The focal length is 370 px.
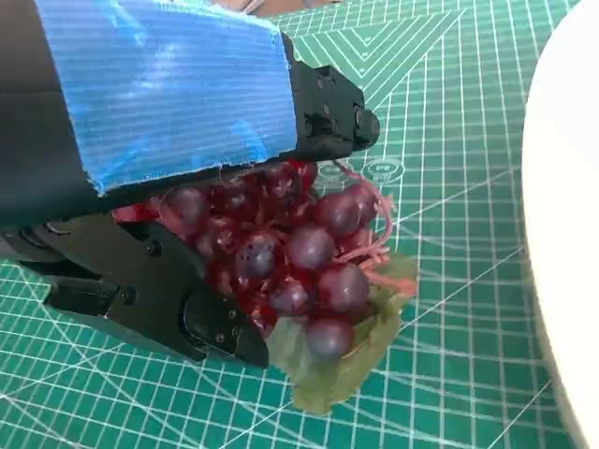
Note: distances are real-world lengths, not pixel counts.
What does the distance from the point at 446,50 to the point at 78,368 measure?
0.921 feet

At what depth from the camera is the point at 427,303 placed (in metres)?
0.15

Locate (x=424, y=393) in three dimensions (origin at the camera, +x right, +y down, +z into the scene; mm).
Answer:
(44, 58, 127)

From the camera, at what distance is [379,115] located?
8.67 inches

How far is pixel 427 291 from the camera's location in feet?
0.49

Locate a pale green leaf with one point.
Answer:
(343, 362)

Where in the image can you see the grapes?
[300,257]

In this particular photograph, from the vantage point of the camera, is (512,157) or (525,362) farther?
(512,157)

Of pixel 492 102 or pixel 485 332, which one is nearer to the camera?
pixel 485 332

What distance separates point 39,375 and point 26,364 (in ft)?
0.04

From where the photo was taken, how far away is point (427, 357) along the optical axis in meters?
0.13

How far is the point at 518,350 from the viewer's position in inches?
4.98

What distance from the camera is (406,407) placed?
0.415 feet

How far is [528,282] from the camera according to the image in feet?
0.46

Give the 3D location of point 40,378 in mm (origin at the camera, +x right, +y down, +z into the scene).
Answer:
(-125, 73, 176)

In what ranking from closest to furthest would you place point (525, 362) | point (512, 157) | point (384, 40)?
point (525, 362)
point (512, 157)
point (384, 40)

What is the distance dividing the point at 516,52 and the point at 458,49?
0.03 metres

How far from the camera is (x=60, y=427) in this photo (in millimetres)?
158
